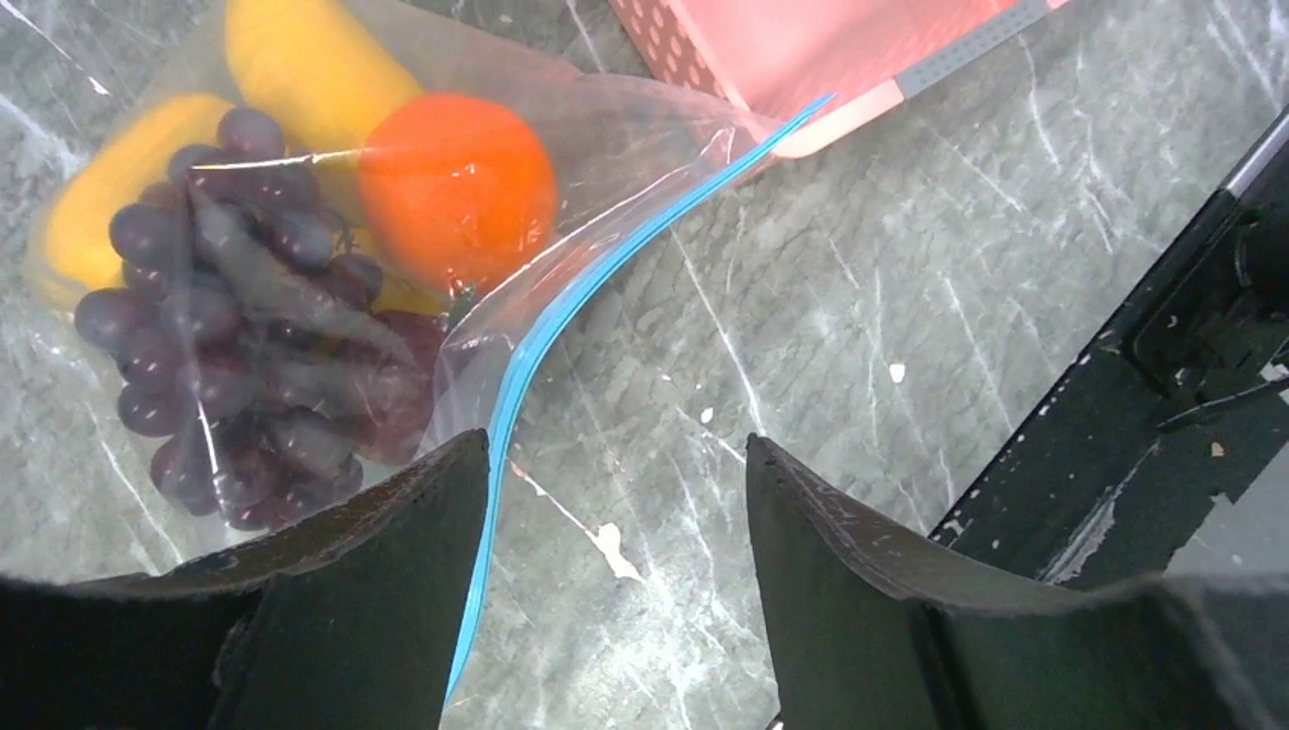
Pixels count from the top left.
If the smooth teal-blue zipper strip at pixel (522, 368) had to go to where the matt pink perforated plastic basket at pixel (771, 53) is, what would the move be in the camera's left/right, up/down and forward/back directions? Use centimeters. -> right 10.0, up 16.6 and forward 17.2
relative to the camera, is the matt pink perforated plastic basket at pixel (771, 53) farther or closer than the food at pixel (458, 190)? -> farther
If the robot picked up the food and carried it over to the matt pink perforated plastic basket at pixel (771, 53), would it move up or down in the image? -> up
